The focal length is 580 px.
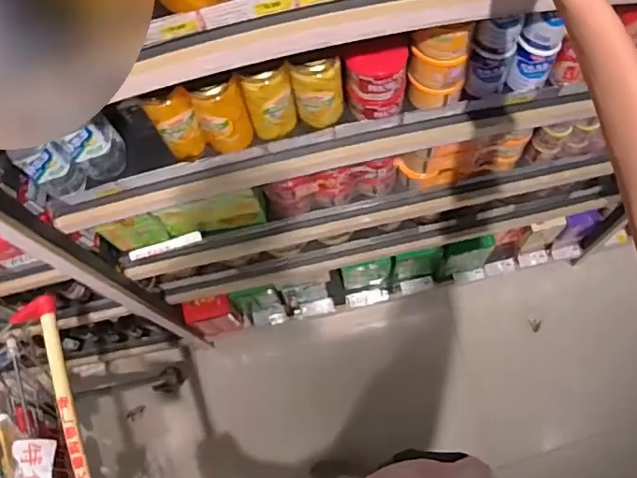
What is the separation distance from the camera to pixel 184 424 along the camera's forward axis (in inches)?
66.14

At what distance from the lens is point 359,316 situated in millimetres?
1734

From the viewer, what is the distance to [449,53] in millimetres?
703

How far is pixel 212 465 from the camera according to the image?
1.642 metres

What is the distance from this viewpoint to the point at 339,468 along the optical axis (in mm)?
1663

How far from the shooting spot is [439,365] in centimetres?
172.9

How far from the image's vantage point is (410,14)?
1.798ft

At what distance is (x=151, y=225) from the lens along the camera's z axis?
104.1 centimetres

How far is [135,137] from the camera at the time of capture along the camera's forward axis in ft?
2.918
